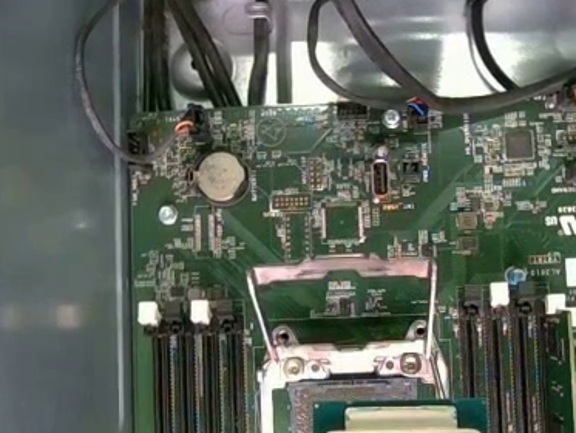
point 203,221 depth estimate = 259 millimeters
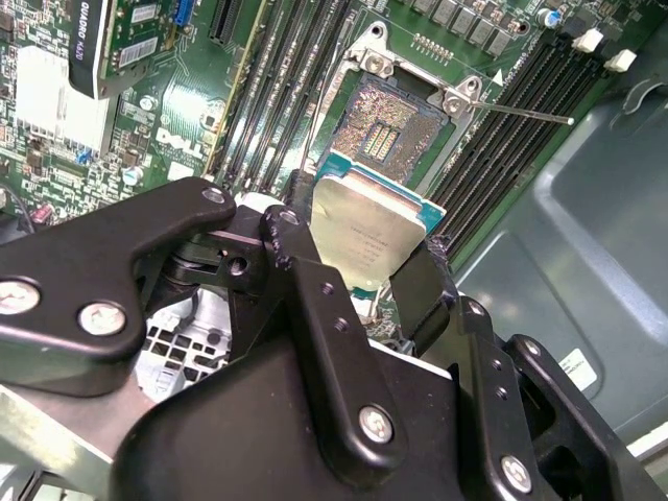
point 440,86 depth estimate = 207 millimeters
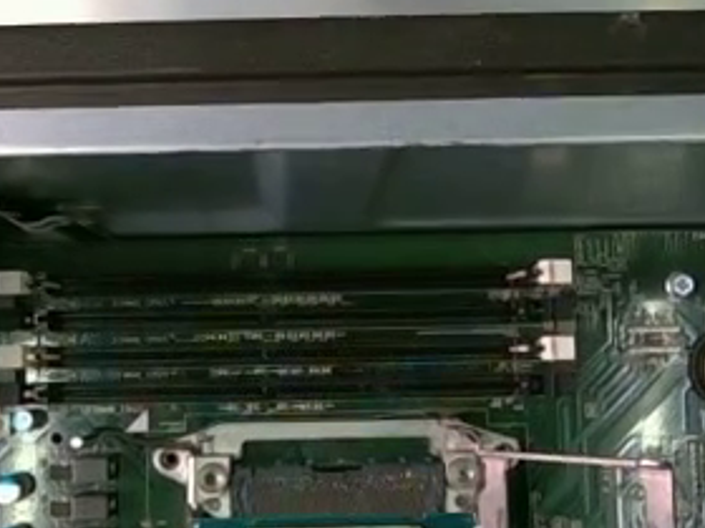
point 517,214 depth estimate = 274 millimeters
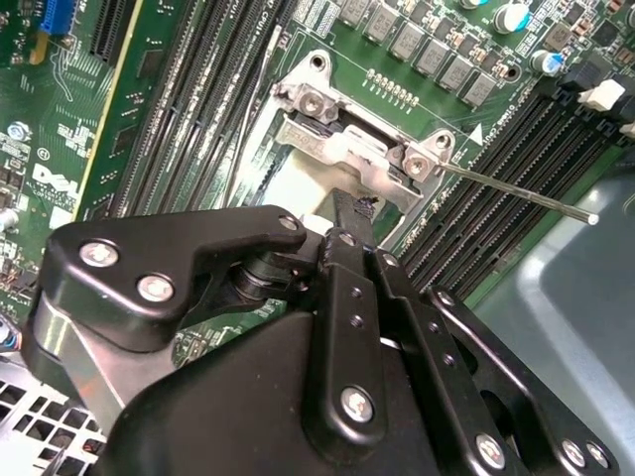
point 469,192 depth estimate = 159 millimeters
